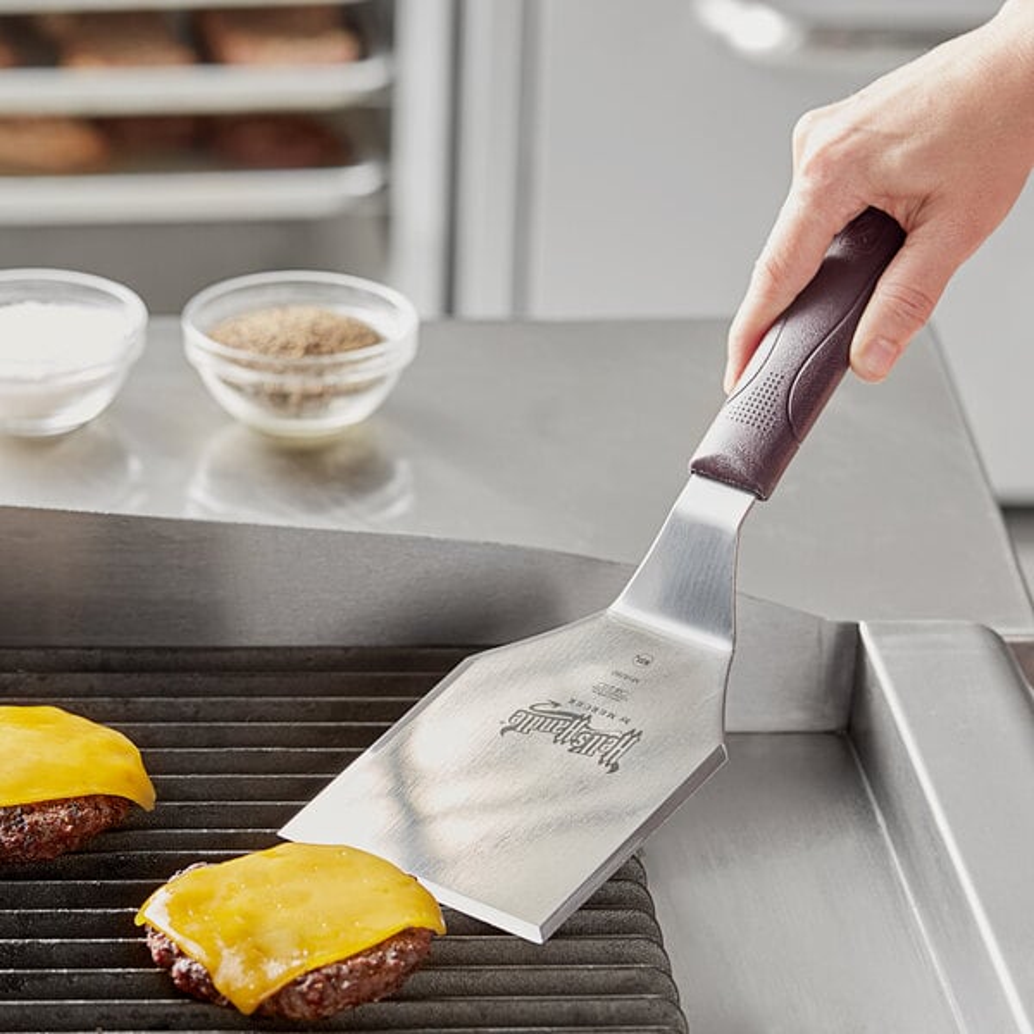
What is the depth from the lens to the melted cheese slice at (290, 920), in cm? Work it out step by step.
Opposite edges: (160, 964), (436, 898)
True span parallel to the image plane ≈ 9.8 cm
Span in the image = √((436 − 160)² + (964 − 898)²) = 284 px
Focal length ≈ 3140 px
Depth = focal length × true span ÷ span in the image = 3140 × 9.8 ÷ 284 = 108.4 cm
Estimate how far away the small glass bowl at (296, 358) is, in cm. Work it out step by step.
Opposite edges: (183, 350), (417, 350)
True span parallel to the image plane ≈ 10.2 cm
Span in the image = 417 − 183 = 234 px
Depth = focal length × true span ÷ span in the image = 3140 × 10.2 ÷ 234 = 136.9 cm
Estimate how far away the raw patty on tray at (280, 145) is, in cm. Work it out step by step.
Opposite edges: (210, 145), (348, 141)
True span parallel to the image plane ≈ 12.7 cm
Span in the image = √((348 − 210)² + (145 − 141)²) = 138 px
Depth = focal length × true span ÷ span in the image = 3140 × 12.7 ÷ 138 = 289.0 cm
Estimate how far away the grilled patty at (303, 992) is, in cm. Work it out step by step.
Opposite edges: (147, 951), (430, 951)
True span parallel to the image plane ≈ 9.7 cm
Span in the image = 430 − 147 = 283 px
Depth = focal length × true span ÷ span in the image = 3140 × 9.7 ÷ 283 = 107.6 cm
